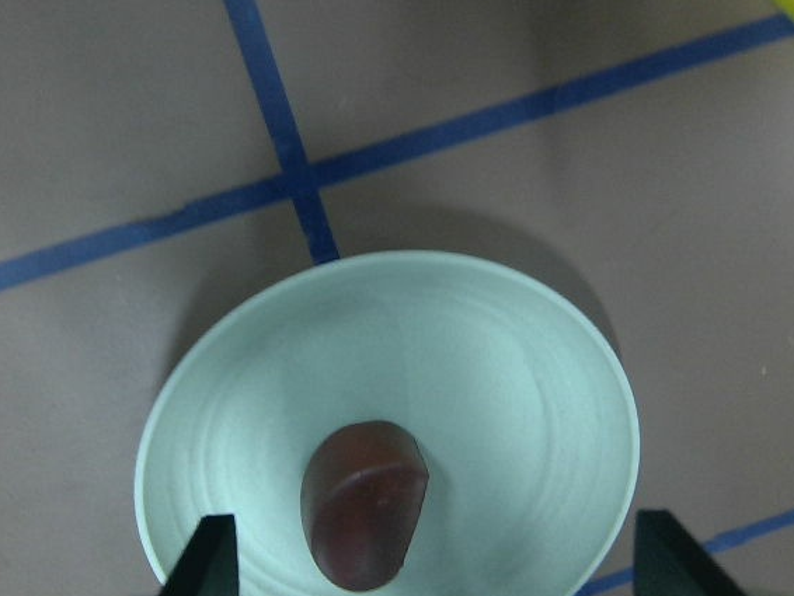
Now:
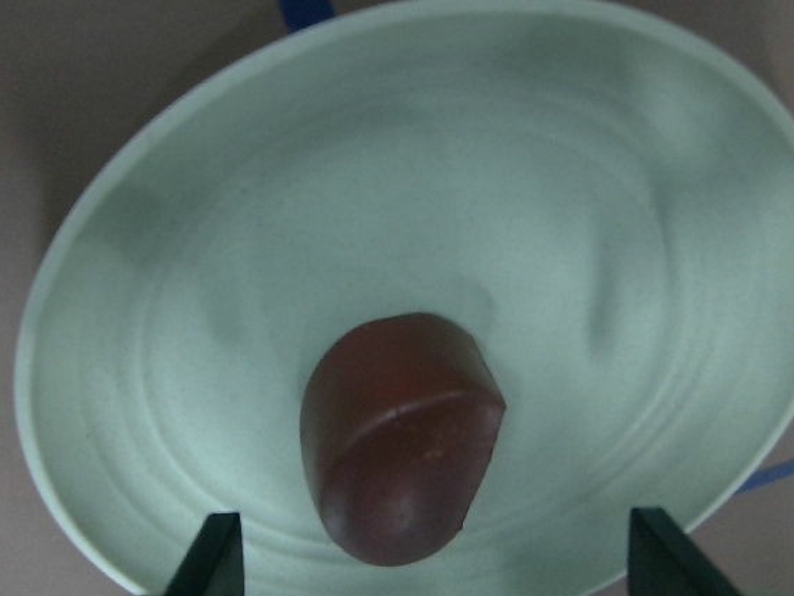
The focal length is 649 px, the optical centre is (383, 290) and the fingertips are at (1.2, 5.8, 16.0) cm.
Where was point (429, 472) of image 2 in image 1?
[380, 515]
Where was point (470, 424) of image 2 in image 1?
[406, 484]
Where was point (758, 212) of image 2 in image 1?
[585, 368]
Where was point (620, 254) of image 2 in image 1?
[509, 390]
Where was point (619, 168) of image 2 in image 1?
[501, 337]
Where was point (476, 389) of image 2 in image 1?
[410, 462]
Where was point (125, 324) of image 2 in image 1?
[200, 418]
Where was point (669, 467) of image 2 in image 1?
[558, 545]
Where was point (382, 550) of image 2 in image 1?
[349, 572]
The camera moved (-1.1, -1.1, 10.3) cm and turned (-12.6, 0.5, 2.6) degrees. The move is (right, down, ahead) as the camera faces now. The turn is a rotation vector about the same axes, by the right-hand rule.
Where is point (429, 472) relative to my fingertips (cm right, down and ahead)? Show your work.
Same point in image 1: (380, 515)
Lens distortion: small
Corrected for the turn = (380, 515) rotated by (12.6, -0.5, -2.6) degrees = (381, 364)
Parallax in y = 364 − 472 = -108 px
Pixels from centre = 364 − 290 = 74 px
Depth = (focal length × move down − pixels from centre × move ahead) ÷ parallax = (649 × (-1.1) − 74 × 10.3) ÷ (-108) = (-713.9 − 762.2) ÷ (-108) = -1476.1 ÷ (-108) = 13.7 cm
Right of the camera = (x − centre x) × depth ÷ focal length = (429 − 383) × 13.7 ÷ 649 = 1.0 cm
Down from the camera = (y − centre y) × depth ÷ focal length = (472 − 290) × 13.7 ÷ 649 = 3.8 cm
Offset = (right, down, depth) − fingertips = (1.0, 3.8, 13.7) − (1.2, 5.8, 16.0) = (-0.2, -2.0, -2.3) cm
Between the fingers? no
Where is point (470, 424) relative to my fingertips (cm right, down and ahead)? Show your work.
Same point in image 1: (406, 484)
Lens distortion: small
Corrected for the turn = (406, 484) rotated by (12.6, -0.5, -2.6) degrees = (405, 335)
Parallax in y = 335 − 424 = -89 px
Pixels from centre = 335 − 290 = 45 px
Depth = (focal length × move down − pixels from centre × move ahead) ÷ parallax = (649 × (-1.1) − 45 × 10.3) ÷ (-89) = (-713.9 − 463.5) ÷ (-89) = -1177.4 ÷ (-89) = 13.2 cm
Right of the camera = (x − centre x) × depth ÷ focal length = (470 − 383) × 13.2 ÷ 649 = 1.8 cm
Down from the camera = (y − centre y) × depth ÷ focal length = (424 − 290) × 13.2 ÷ 649 = 2.7 cm
Offset = (right, down, depth) − fingertips = (1.8, 2.7, 13.2) − (1.2, 5.8, 16.0) = (0.6, -3.1, -2.8) cm
Between the fingers? no
